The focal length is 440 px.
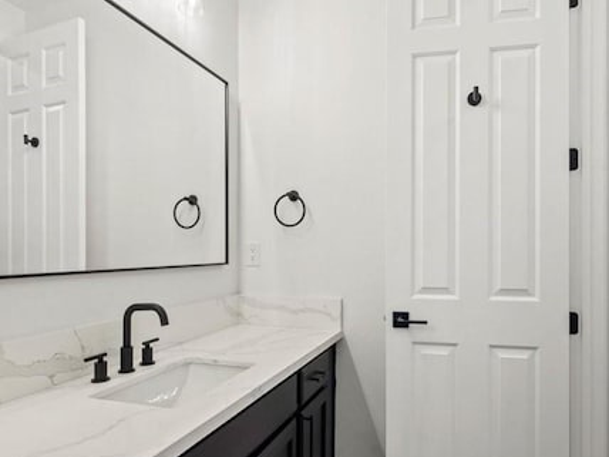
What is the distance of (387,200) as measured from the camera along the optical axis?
188 centimetres

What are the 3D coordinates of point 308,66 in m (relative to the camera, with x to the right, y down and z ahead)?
(0.03, -0.82, 2.32)

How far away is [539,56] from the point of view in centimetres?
173

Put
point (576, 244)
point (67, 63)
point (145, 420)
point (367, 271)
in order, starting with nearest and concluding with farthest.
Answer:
point (145, 420), point (67, 63), point (576, 244), point (367, 271)

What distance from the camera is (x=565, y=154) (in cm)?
168

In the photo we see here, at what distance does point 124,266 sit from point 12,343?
462 mm

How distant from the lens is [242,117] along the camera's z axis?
2448 mm

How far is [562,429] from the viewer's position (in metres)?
1.62

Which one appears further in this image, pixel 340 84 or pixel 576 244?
pixel 340 84

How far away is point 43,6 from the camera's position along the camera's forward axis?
4.52ft

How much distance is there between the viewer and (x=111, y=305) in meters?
1.57

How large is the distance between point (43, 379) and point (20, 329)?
0.16 m

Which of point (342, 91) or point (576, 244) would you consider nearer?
point (576, 244)

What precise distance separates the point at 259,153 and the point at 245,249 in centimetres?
51

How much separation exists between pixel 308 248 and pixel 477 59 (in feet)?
3.74

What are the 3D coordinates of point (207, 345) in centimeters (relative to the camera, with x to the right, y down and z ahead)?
(-40, 48, 184)

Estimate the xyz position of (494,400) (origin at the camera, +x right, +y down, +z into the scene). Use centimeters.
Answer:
(78, 70, 171)

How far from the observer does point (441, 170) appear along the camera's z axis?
1825 millimetres

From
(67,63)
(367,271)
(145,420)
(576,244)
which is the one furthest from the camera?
(367,271)

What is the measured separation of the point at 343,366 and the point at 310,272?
0.50 meters

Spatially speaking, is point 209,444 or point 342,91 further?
point 342,91

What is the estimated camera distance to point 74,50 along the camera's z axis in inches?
58.2

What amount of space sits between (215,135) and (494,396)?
173 centimetres
